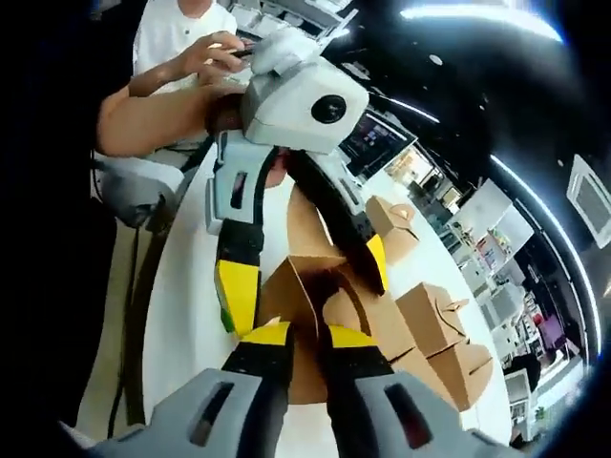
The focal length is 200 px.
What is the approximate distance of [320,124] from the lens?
4.60 inches

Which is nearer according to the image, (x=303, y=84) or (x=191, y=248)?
(x=303, y=84)

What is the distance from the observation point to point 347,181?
0.165m

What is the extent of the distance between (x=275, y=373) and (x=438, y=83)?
13.491ft

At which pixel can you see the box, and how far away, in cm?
(295, 281), 12.0 cm

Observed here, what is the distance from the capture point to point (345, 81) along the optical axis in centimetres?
9.2

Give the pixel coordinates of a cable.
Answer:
(130, 290)

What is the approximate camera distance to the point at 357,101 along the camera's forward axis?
104mm

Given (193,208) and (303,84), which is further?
(193,208)

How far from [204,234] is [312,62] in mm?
193

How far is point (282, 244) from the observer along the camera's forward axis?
0.855 ft

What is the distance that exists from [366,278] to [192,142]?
0.872 metres

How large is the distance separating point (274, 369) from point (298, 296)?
5.5 centimetres

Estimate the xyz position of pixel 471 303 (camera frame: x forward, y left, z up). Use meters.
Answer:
(0.596, -0.684, -0.315)

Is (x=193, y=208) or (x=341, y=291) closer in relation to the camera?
(x=341, y=291)

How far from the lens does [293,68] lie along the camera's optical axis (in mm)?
87

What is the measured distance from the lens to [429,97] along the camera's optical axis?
288.1cm

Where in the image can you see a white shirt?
(181, 37)

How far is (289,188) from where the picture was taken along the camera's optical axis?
0.378 meters

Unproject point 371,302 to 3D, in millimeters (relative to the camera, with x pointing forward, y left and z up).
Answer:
(144, -49, -57)
